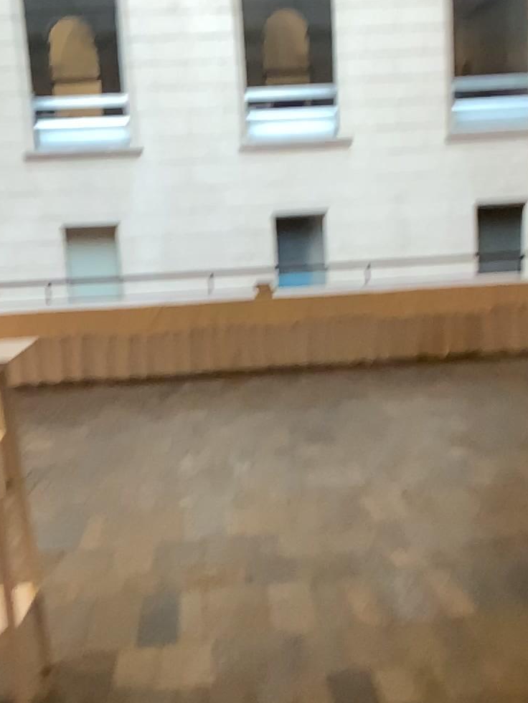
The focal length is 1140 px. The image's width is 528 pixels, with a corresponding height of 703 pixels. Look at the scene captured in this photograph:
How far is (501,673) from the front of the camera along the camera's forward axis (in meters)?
3.82

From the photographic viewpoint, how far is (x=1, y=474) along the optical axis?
377cm

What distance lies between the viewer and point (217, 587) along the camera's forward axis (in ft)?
16.1

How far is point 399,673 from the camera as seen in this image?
3.87m

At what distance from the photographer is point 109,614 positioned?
465 cm

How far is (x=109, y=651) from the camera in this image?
13.9 ft

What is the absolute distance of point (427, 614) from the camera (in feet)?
14.6
